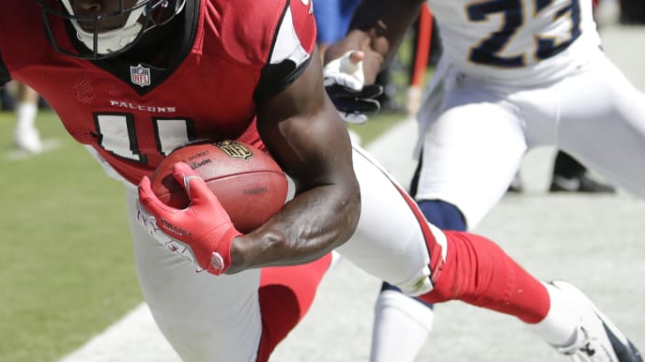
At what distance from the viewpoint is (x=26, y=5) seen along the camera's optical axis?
8.26ft

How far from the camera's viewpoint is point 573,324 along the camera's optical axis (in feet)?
10.4

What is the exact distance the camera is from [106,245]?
541 cm

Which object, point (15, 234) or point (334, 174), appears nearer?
point (334, 174)

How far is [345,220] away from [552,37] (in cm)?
128

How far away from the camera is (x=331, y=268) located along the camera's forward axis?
4.92 m

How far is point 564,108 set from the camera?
347 cm

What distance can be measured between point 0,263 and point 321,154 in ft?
9.77

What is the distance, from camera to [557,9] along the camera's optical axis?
11.6 feet

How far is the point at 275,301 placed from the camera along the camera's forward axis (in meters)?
3.19

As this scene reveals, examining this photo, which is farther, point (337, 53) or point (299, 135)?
point (337, 53)

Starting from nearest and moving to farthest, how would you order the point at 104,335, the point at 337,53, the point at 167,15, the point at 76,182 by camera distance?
1. the point at 167,15
2. the point at 337,53
3. the point at 104,335
4. the point at 76,182

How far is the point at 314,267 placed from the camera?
130 inches

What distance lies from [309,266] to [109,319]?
1.26m

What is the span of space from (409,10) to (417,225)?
0.87 m

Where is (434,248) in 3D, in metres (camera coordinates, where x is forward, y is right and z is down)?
(2.89, 0.27, 0.17)

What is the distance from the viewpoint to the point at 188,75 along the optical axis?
2518mm

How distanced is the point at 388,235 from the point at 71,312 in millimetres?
1971

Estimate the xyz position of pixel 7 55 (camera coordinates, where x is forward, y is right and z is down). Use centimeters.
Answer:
(252, -68, -27)

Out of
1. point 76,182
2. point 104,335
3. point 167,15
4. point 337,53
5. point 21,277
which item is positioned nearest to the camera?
point 167,15

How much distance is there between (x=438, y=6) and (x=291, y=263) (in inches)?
52.8

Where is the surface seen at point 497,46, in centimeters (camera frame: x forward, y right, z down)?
(352, 52, -40)
